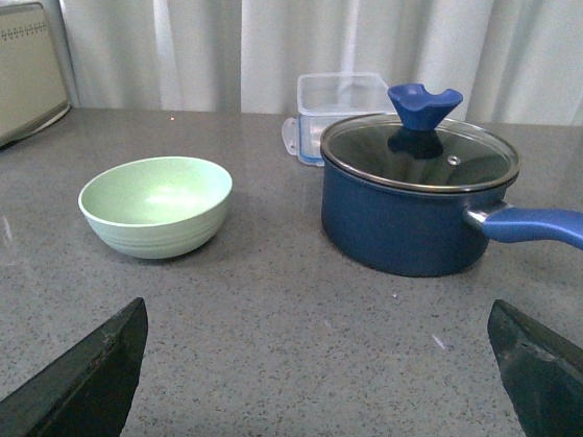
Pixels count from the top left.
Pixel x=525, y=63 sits 66.1 cm from the camera.
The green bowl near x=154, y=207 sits 41.1 cm from the camera.
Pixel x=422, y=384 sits 25.6 cm from the camera.
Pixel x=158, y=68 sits 70.1 cm from the camera.
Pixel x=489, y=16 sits 61.7 cm from the camera.
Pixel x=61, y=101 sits 69.1 cm from the camera.
